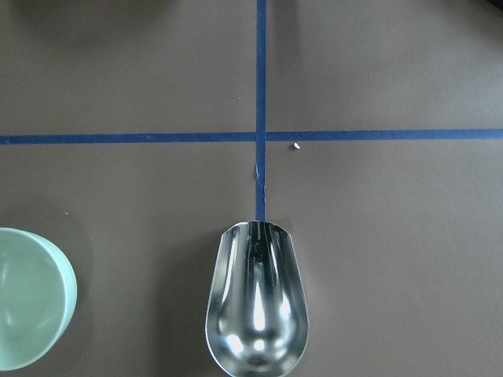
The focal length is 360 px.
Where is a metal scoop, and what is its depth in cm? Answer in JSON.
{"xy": [257, 325], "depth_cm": 35.7}
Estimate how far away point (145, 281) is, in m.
0.393
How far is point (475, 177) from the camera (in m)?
0.369
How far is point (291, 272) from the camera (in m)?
0.365
